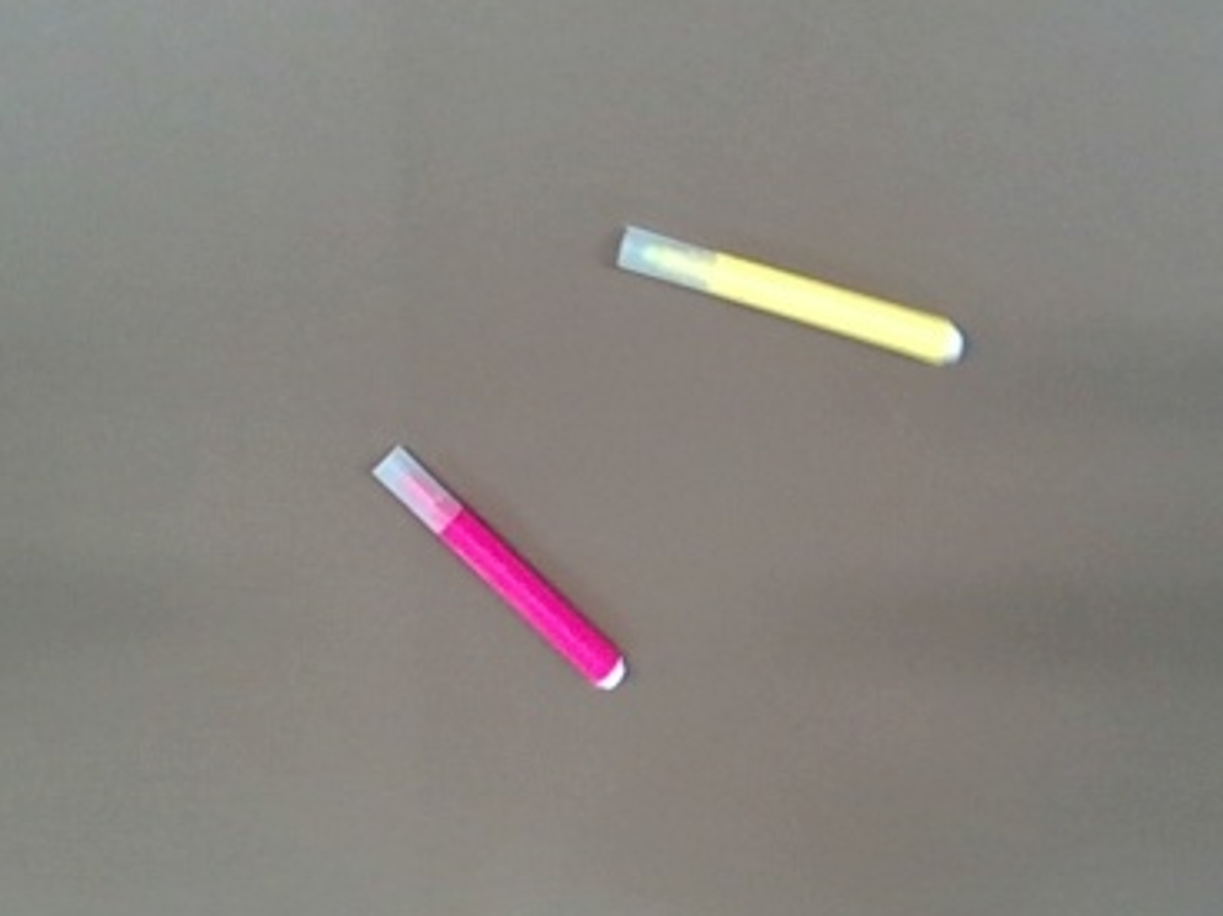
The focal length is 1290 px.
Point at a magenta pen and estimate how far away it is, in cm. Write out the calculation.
Pixel: (404, 474)
Edge pixels: (384, 457), (621, 682)
Size in pixels = √((621 − 384)² + (682 − 457)²) = 327 px
True size ≈ 13.3 cm
Depth = focal length × true size / size in pixels = 1290 × 13.3 / 327 = 52.5 cm
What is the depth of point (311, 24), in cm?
45.6
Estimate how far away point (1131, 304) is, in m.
0.484
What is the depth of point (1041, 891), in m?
0.580
